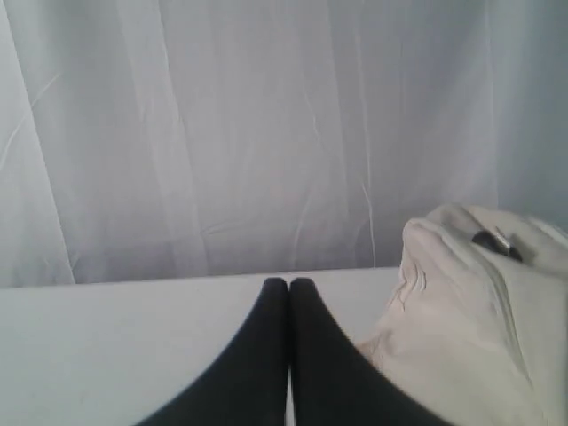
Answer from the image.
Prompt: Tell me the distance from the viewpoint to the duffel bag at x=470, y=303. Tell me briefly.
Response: Depth: 294 millimeters.

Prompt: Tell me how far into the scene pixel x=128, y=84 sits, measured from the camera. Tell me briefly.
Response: 736 millimeters from the camera.

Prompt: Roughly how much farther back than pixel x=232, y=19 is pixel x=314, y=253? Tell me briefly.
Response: by 128 millimeters

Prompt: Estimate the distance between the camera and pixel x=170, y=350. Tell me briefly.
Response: 557 millimeters, roughly.

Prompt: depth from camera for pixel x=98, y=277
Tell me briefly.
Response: 868 millimeters or so.

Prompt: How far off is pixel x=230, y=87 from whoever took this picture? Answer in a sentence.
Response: I'd say 725 millimeters.

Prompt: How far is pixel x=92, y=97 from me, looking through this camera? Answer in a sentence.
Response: It's 748 millimeters away.

